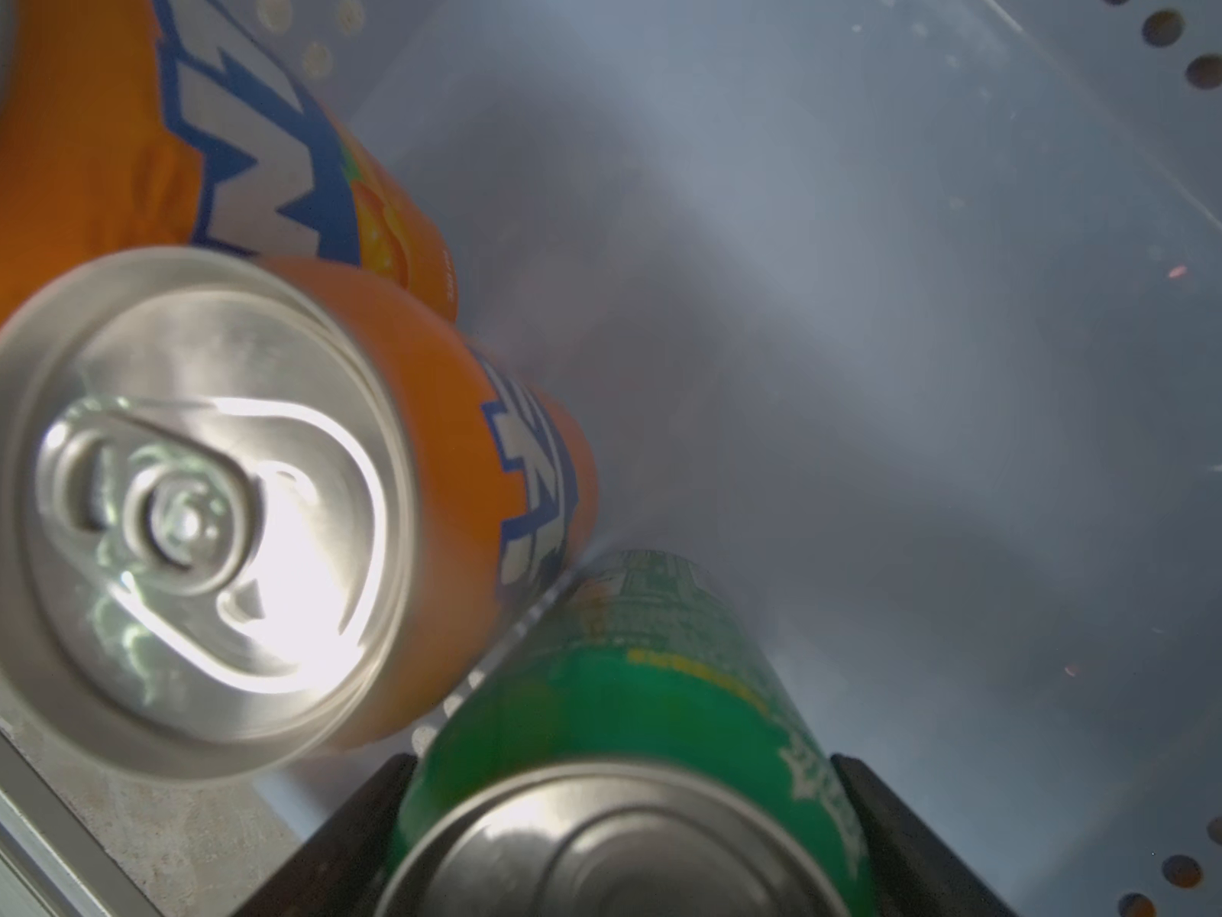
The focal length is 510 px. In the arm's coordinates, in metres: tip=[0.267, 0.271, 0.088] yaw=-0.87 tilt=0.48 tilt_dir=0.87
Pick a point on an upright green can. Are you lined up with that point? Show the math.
Upright green can: at (625, 691)
Where the gripper would land: (644, 653)
Offset right in the image ≈ 0.002 m
Offset up in the image ≈ 0.027 m (measured in the arm's xy plane; from this camera angle, the point appears below the landing spot)
Image right, in the arm's axes = (cos(yaw), sin(yaw)) = (cos(-0.87), sin(-0.87)) = (0.645, -0.764)
Image up, in the arm's axes = (-sin(yaw), cos(yaw)) = (0.764, 0.645)
Move = offset right × image right + offset up × image up = 0.002 × (0.645, -0.764) + 0.027 × (0.764, 0.645) = (0.022, 0.016) m
Target = tip + move = (0.267, 0.271) + (0.022, 0.016) = (0.289, 0.287) m
Length of the move = √(0.022² + 0.016²) = 0.027 m
Lined up (within 0.02 m)? 0.027 ≥ 0.02, so no
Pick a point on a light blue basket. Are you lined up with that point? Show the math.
Light blue basket: at (981, 358)
Where the gripper would land: (644, 653)
Offset right in the image ≈ 0.100 m
Offset up in the image ≈ 0.087 m
Image right, in the arm's axes = (cos(yaw), sin(yaw)) = (cos(-0.87), sin(-0.87)) = (0.645, -0.764)
Image up, in the arm's axes = (-sin(yaw), cos(yaw)) = (0.764, 0.645)
Move = offset right × image right + offset up × image up = 0.100 × (0.645, -0.764) + 0.087 × (0.764, 0.645) = (0.131, -0.020) m
Target = tip + move = (0.267, 0.271) + (0.131, -0.020) = (0.398, 0.251) m
Length of the move = √(0.131² + (-0.020)²) = 0.133 m
Lined up (within 0.02 m)? 0.133 ≥ 0.02, so no
